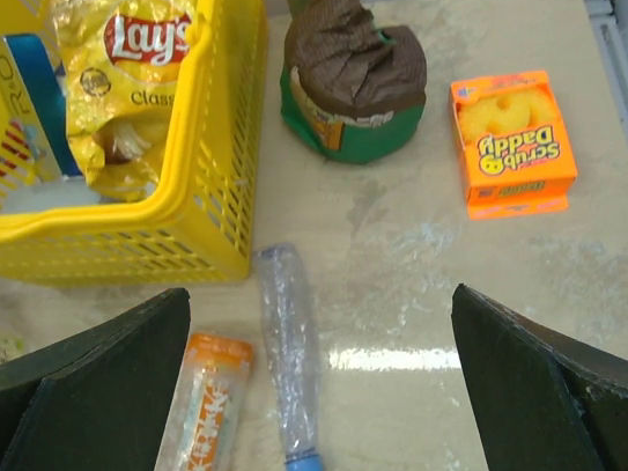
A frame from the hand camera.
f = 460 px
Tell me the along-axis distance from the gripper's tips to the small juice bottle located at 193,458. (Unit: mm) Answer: Something like 21 mm.
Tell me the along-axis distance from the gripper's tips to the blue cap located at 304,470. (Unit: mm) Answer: Something like 16 mm.
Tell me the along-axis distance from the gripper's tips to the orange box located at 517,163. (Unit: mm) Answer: Something like 271 mm.
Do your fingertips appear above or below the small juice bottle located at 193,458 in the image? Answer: The fingertips appear above the small juice bottle located at 193,458 in the image.
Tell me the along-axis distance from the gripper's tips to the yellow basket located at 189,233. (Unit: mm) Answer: Something like 139 mm.
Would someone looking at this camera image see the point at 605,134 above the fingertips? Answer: Yes.
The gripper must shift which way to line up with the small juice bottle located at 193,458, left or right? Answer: Left, judging by the image.
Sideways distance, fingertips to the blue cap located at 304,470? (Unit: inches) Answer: Around 0.6 in left.
